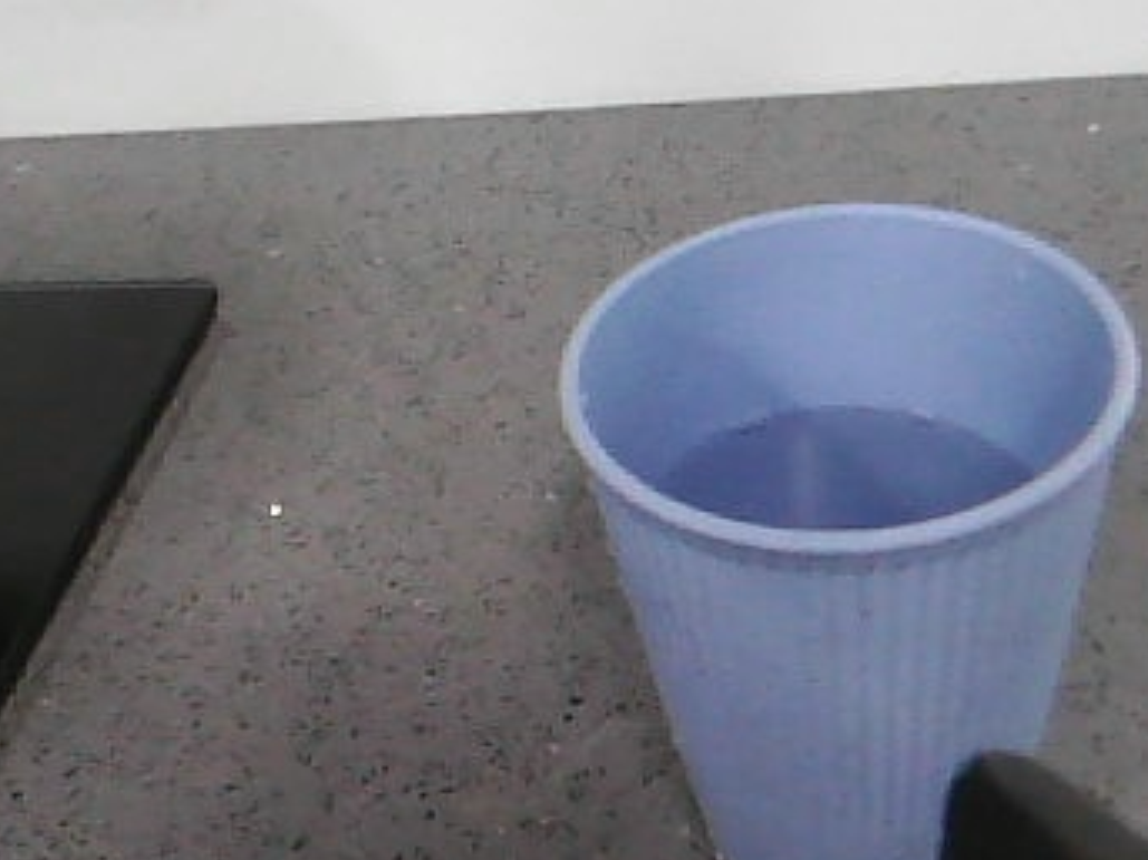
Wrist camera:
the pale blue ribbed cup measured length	0.117 m
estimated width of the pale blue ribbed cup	0.074 m
